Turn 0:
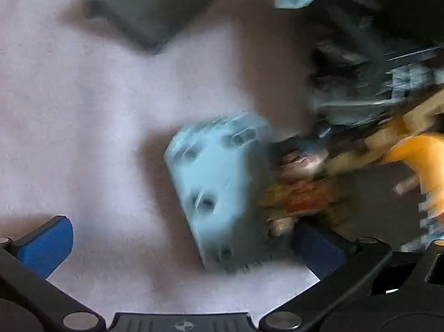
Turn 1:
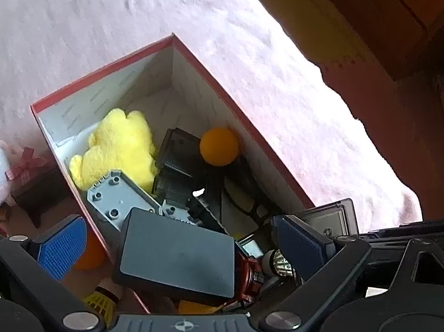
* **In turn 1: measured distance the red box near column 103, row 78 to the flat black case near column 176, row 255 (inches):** 7
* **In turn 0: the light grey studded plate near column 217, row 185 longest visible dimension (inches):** 3
